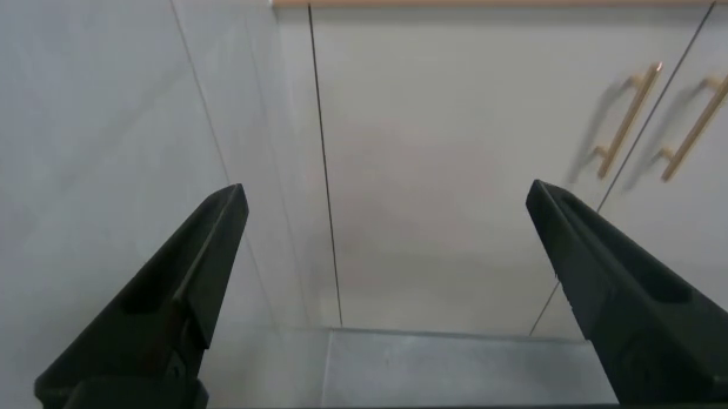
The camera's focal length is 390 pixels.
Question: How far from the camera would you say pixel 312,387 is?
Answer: ~0.692 m

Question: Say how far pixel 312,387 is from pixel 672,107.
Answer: ~0.667 m

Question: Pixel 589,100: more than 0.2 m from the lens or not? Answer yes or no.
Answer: yes

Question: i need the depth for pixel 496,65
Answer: ~0.375 m

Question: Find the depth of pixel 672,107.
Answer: ~0.395 m

